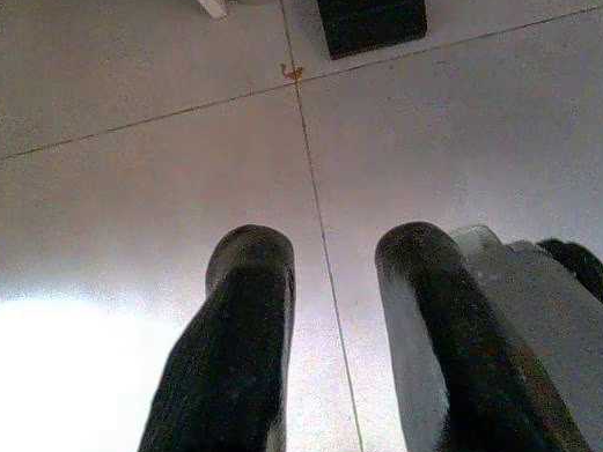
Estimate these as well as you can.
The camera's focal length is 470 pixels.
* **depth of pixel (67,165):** 63.9 cm
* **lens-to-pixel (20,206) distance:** 65.4 cm
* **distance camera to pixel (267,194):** 58.8 cm
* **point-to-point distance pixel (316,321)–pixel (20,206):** 44.0 cm
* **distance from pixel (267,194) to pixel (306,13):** 22.9 cm
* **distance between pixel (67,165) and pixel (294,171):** 31.3 cm
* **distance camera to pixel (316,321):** 56.8 cm
